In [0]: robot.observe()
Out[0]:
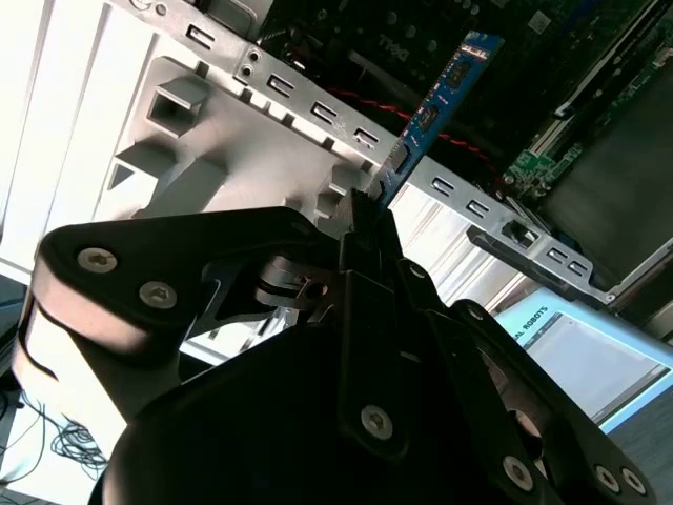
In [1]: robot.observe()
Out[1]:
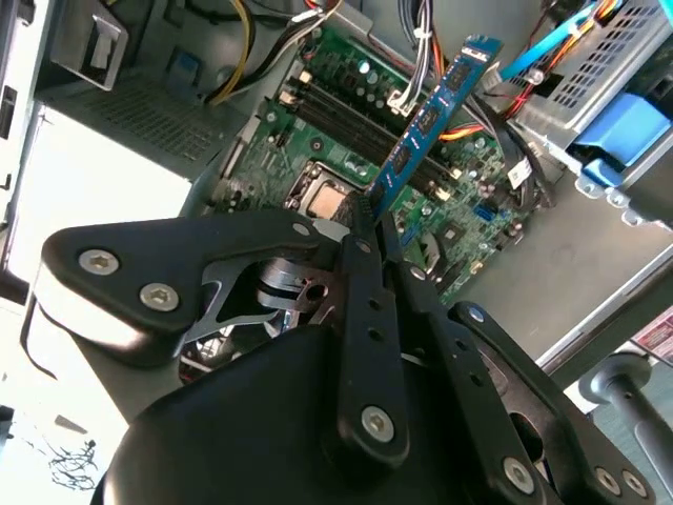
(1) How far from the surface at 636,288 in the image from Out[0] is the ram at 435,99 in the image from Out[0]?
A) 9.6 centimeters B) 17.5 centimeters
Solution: B
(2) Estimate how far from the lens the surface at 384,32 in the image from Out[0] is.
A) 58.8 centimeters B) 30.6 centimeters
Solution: B
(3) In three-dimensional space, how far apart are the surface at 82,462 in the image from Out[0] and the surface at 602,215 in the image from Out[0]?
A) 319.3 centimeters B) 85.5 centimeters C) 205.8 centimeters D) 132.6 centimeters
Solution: C
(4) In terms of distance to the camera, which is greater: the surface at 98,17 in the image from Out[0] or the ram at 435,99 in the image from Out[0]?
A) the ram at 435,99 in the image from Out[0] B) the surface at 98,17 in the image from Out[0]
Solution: B
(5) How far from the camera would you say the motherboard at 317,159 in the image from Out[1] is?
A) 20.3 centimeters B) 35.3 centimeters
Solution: B
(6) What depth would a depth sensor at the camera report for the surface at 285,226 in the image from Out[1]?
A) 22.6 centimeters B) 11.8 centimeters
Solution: B
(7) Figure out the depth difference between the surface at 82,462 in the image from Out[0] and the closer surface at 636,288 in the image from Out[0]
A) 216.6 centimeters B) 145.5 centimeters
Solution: B
